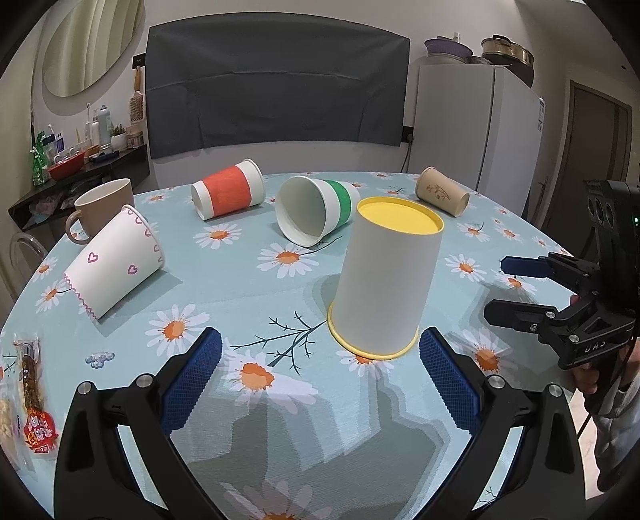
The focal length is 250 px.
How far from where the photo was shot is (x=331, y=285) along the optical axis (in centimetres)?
21.8

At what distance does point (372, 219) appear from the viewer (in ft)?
0.414

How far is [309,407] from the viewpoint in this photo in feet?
0.411

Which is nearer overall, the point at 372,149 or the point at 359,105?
the point at 359,105

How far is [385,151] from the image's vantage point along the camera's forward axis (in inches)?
43.36

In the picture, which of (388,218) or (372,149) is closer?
(388,218)

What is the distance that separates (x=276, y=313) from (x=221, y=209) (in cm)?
18.8

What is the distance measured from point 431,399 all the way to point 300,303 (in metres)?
0.124

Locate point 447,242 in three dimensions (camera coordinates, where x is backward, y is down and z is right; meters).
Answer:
(-0.304, -0.026, 0.174)

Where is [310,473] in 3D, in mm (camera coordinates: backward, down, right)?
(-92, 109, -4)

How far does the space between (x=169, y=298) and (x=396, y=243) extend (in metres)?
0.188

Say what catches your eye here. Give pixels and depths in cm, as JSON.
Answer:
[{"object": "table", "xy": [256, 280], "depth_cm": 21.6}]

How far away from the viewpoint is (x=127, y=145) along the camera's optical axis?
2.211ft

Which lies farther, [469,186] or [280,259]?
[469,186]

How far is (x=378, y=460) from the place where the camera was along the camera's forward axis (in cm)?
9.8

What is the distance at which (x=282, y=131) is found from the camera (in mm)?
903

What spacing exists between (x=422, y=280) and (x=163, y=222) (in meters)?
0.339

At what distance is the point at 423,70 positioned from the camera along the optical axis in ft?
2.813
